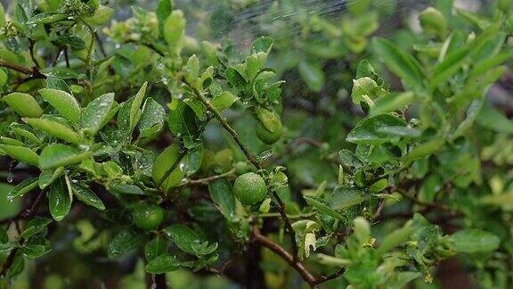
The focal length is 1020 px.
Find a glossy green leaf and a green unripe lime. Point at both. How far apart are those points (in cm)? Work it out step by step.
Glossy green leaf: pixel (373, 129), depth ≈ 92.0 cm
Green unripe lime: pixel (249, 188), depth ≈ 96.2 cm
Offset across the image ≈ 12.5 cm
Depth offset = 96.2 - 92.0 = 4.2 cm
Straight-line distance = sqrt(offset across the image^2 + depth offset^2) = sqrt(12.5^2 + 4.2^2) = 13.2 cm
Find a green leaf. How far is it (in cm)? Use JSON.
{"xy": [54, 129], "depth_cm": 89.1}
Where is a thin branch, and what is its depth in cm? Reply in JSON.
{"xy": [225, 126], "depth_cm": 94.1}
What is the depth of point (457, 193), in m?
1.279
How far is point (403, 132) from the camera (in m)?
0.885
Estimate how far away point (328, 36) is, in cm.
129.3
